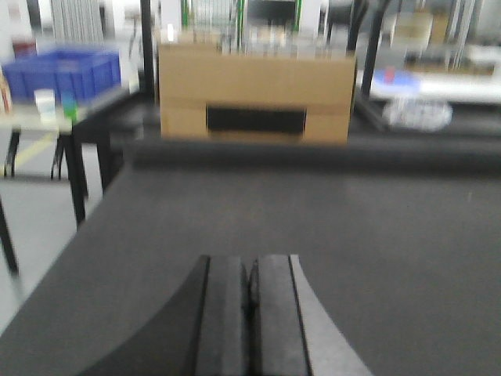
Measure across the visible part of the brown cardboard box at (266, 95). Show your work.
True span ≈ 46.0 cm
Endpoints: (160, 92), (350, 99)
Span in pixels = √((350 − 160)² + (99 − 92)²) = 190 px
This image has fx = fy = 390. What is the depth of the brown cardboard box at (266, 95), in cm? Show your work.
Depth = focal length × true span / span in pixels = 390 × 46.0 / 190 = 94.4 cm
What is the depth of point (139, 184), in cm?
91.2
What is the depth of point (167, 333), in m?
0.077
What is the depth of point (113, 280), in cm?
59.9
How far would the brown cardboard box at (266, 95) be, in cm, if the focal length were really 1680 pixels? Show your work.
Depth = focal length × true span / span in pixels = 1680 × 46.0 / 190 = 406.7 cm
